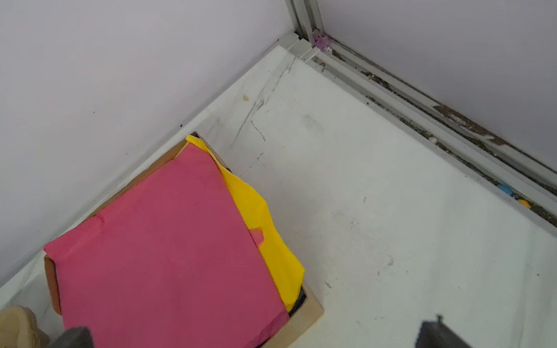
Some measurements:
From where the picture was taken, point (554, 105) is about 29.7 cm away.
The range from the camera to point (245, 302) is 28.6 cm.
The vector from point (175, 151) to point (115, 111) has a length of 12.0 cm.
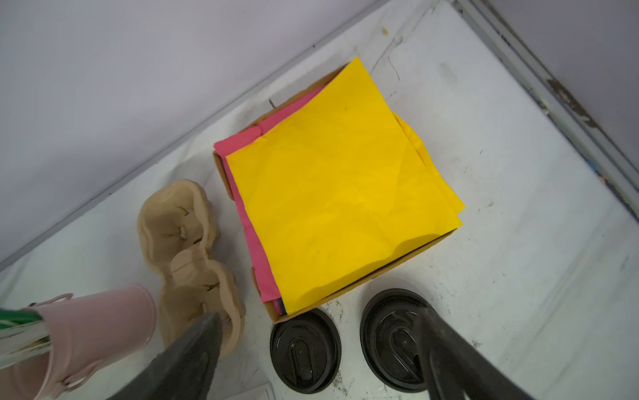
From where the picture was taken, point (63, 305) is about 25.5 cm away.
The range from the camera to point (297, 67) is 34.5 cm.
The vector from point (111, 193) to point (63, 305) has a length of 19.7 cm.
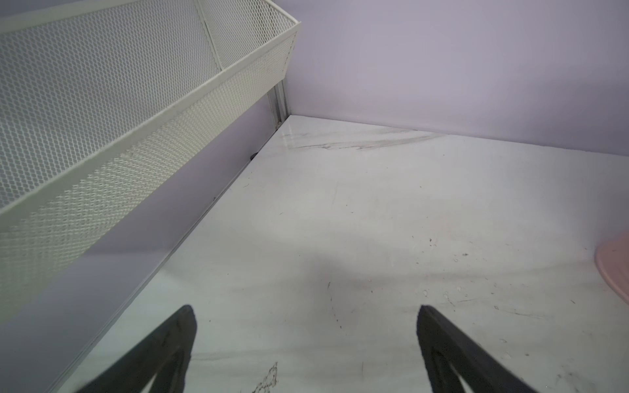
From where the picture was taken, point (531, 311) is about 20.1 cm away.
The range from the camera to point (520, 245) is 24.2 cm.
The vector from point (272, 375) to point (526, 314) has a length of 23.3 cm.
